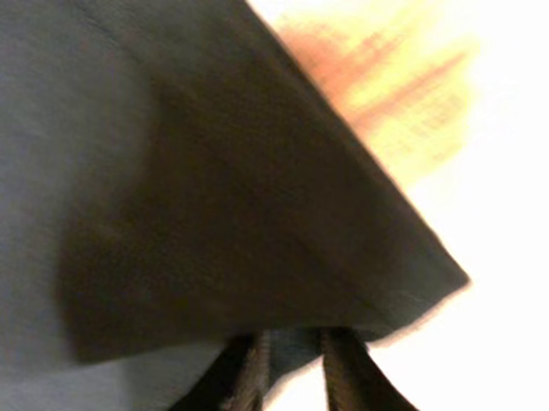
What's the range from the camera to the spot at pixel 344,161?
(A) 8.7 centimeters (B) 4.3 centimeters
A
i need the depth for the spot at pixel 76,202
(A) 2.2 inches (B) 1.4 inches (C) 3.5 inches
C
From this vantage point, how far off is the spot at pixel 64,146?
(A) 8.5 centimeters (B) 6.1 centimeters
A
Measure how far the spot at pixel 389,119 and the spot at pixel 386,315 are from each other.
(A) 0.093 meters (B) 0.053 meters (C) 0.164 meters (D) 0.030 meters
B
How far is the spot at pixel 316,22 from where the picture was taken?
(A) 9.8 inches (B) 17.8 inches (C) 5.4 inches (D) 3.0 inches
D
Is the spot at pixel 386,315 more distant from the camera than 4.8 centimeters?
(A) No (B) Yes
B
